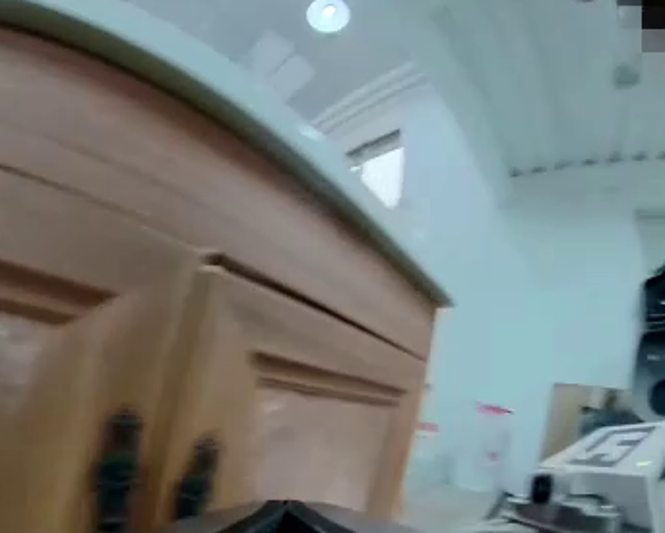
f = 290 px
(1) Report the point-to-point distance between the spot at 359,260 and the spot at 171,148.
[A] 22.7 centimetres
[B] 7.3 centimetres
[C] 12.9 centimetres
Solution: [C] 12.9 centimetres
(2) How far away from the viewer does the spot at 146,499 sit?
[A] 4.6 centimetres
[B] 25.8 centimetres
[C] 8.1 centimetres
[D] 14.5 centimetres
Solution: [C] 8.1 centimetres
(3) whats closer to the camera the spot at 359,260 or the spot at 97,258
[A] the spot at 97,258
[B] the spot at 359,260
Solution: [A] the spot at 97,258
